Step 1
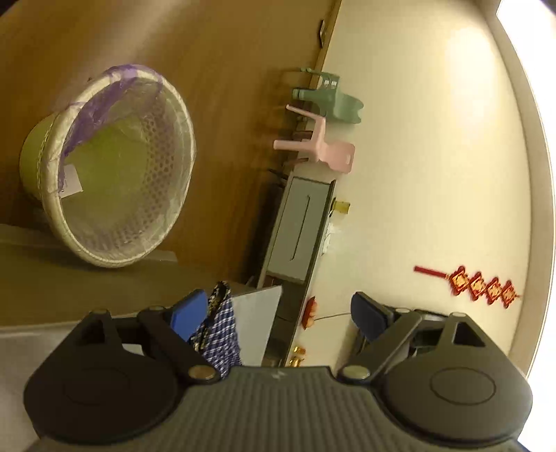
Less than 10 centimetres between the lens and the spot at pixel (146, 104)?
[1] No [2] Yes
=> [1]
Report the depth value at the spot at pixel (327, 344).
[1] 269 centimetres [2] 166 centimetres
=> [2]
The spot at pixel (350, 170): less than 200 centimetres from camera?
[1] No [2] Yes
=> [2]
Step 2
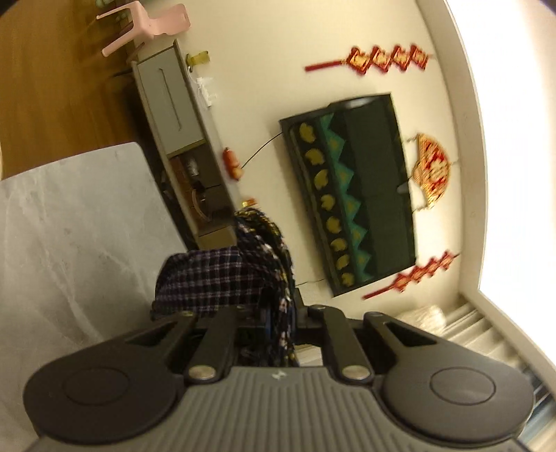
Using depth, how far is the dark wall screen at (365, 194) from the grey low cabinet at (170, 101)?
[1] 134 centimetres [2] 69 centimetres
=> [1]
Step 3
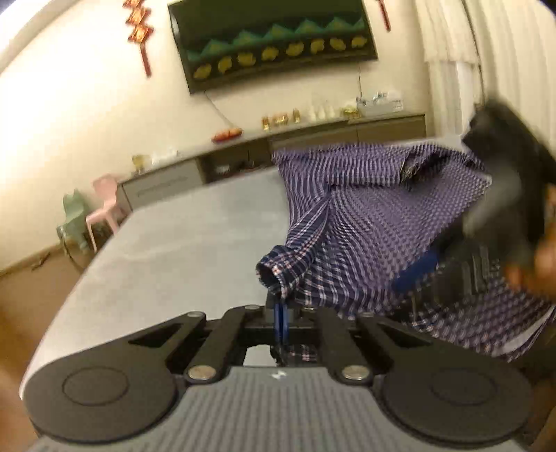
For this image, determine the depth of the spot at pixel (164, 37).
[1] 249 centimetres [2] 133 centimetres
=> [2]
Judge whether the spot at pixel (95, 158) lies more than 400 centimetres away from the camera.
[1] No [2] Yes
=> [1]
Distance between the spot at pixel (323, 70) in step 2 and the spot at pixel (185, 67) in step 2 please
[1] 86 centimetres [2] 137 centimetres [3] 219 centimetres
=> [1]
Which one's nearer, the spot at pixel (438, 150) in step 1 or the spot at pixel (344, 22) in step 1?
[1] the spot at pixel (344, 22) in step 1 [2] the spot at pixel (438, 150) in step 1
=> [2]
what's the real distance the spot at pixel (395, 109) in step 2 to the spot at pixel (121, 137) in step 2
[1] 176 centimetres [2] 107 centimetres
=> [1]
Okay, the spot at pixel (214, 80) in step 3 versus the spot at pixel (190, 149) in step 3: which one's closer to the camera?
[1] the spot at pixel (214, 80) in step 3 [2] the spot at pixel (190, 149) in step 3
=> [1]
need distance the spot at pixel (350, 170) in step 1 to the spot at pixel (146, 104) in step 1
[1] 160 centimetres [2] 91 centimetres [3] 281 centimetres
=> [1]
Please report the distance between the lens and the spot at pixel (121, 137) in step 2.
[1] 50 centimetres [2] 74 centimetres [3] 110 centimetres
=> [3]
